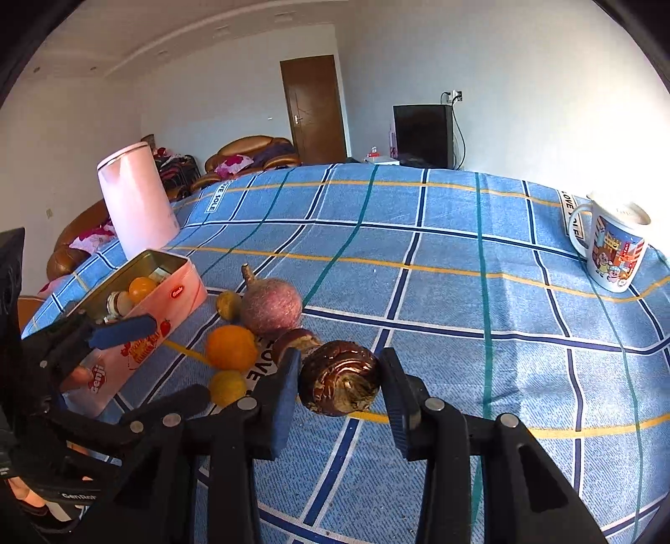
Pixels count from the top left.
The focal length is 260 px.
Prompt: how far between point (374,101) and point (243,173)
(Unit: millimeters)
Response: 1835 mm

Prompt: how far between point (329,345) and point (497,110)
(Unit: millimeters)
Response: 1492 mm

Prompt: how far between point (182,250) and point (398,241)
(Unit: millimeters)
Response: 333 mm

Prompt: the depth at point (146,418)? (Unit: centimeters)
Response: 8.5 cm

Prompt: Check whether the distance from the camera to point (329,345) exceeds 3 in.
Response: Yes

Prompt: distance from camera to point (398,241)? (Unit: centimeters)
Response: 29.5 cm

